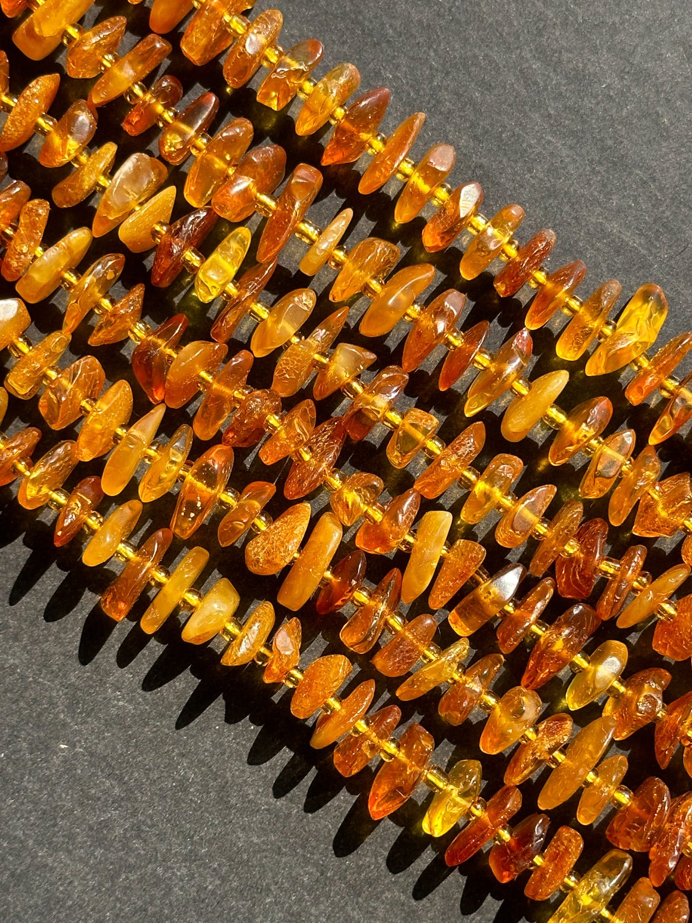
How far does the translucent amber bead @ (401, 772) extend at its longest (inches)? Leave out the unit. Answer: 0.5
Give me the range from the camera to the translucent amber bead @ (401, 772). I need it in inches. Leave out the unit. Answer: 6.8
